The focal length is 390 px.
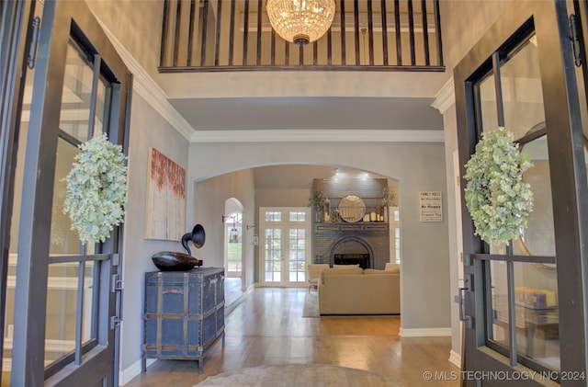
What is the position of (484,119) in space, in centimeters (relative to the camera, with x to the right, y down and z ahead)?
(81, -31, 168)

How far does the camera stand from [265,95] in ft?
13.5

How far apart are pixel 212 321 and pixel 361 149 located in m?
2.96

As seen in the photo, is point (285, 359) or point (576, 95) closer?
point (576, 95)

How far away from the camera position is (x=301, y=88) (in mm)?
4094

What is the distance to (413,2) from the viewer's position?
6336 millimetres

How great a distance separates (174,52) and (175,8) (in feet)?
2.96

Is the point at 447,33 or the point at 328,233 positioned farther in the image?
the point at 328,233

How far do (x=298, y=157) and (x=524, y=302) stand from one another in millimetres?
4140

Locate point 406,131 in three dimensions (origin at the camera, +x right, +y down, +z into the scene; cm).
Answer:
(154, -84, 538)

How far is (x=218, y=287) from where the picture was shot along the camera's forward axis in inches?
175

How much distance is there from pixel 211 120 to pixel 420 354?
12.0 feet

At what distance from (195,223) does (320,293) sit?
257 cm

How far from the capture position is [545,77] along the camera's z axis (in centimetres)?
122

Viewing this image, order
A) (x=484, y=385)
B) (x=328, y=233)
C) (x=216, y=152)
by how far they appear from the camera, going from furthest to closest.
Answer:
(x=328, y=233) > (x=216, y=152) > (x=484, y=385)

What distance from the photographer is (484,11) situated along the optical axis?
317 cm

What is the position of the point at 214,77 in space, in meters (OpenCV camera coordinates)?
(-0.84, -1.22, 4.16)

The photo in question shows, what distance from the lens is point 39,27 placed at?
3.88 ft

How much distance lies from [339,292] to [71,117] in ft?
19.0

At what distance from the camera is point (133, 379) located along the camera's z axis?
11.6 ft

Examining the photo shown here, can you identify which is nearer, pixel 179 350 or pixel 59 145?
pixel 59 145

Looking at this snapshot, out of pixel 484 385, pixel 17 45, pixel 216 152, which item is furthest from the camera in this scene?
pixel 216 152

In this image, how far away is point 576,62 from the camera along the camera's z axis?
1143 millimetres
